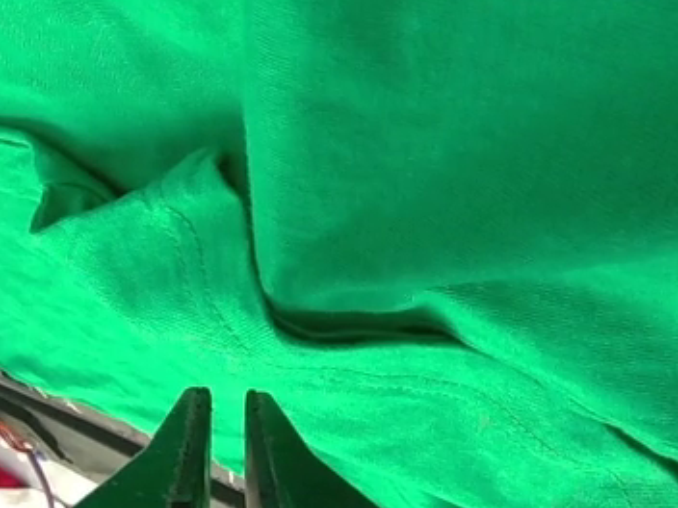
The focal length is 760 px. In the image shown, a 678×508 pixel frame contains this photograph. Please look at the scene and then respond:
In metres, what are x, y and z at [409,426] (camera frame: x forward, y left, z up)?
(0.200, -0.018, -0.045)

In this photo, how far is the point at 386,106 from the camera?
126 millimetres

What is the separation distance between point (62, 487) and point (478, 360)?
71.5 centimetres

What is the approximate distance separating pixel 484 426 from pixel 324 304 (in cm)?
6.4

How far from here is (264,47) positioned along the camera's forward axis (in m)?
0.129

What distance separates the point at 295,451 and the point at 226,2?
3.26 inches

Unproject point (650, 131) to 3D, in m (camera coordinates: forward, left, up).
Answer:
(0.112, -0.043, 0.017)

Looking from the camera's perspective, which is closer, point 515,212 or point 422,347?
point 515,212

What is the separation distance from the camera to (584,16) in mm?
108

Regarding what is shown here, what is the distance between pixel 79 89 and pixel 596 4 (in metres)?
0.128

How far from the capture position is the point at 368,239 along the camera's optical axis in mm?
138

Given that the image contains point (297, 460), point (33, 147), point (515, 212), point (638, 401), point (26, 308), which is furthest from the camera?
point (26, 308)

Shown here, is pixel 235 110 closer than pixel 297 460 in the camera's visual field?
No

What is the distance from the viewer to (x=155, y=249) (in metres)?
0.175

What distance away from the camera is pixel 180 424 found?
12.0 centimetres

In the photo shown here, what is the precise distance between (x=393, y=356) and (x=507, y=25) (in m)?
0.082

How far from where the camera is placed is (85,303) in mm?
312

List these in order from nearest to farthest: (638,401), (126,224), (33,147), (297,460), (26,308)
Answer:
(297,460), (638,401), (126,224), (33,147), (26,308)

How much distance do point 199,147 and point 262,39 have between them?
0.060 m

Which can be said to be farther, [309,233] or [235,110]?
[235,110]

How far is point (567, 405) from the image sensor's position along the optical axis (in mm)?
170

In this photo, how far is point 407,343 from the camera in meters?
0.167

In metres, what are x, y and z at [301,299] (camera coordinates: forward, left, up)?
(0.151, 0.008, -0.009)
